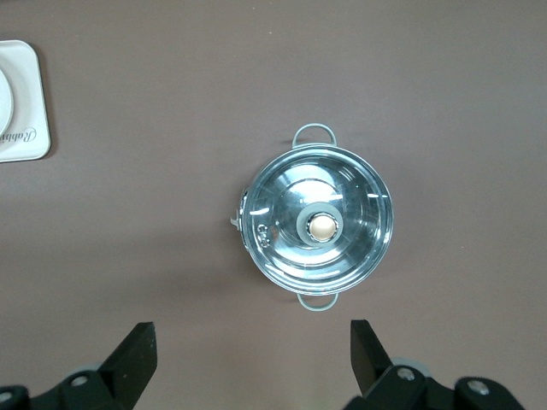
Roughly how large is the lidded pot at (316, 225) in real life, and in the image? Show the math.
True span ≈ 23.8 cm
Opposite edges: (265, 274), (368, 164)
Apparent span = √((368 − 265)² + (274 − 164)²) = 151 px
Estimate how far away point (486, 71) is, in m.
0.633
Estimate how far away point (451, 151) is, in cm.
64.7
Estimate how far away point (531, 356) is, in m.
0.689
